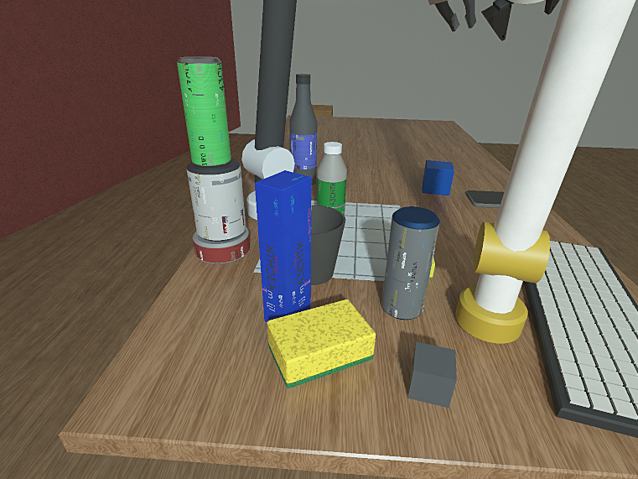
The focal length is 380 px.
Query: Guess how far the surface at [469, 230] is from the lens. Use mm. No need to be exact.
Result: 684 mm.
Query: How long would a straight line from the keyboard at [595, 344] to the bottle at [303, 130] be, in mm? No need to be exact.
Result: 619 mm.
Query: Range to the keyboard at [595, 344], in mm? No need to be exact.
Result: 413 mm.
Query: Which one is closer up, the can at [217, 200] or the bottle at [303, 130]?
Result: The can.
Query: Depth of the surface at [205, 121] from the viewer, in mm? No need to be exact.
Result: 482 mm.
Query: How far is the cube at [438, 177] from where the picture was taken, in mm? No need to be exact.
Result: 812 mm.
